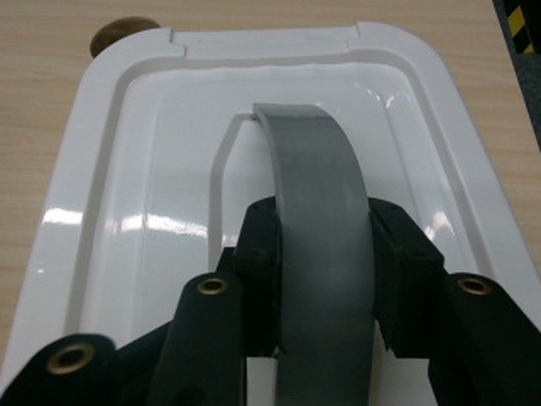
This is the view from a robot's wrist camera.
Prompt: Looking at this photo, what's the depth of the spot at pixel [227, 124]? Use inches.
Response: 8.0 in

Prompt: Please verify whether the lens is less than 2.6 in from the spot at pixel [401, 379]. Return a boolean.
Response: false

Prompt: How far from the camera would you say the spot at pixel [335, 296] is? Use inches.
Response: 3.3 in

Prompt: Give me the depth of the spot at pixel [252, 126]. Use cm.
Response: 20.2 cm

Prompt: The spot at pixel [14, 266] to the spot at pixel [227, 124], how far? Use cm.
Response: 12.7 cm

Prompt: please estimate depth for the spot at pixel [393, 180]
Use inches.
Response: 7.3 in

